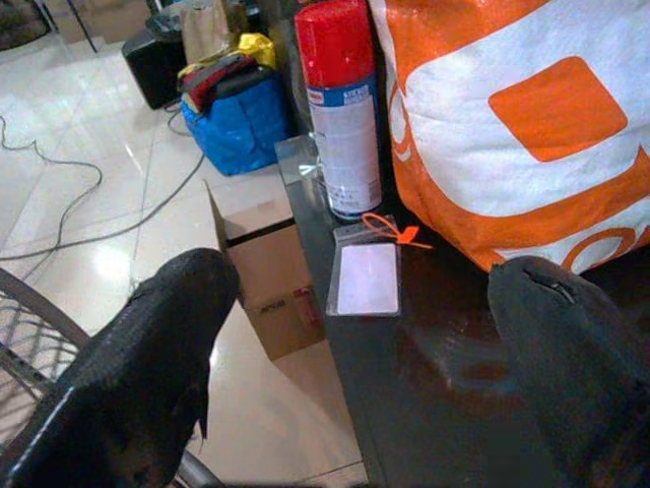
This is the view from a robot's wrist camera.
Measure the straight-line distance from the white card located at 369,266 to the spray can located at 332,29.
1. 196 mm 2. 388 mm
1
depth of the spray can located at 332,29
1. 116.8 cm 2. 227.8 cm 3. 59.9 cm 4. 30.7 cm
4
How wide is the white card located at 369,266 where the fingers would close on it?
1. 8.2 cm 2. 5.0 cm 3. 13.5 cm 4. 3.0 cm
2
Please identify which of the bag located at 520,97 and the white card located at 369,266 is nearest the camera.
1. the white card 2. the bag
2
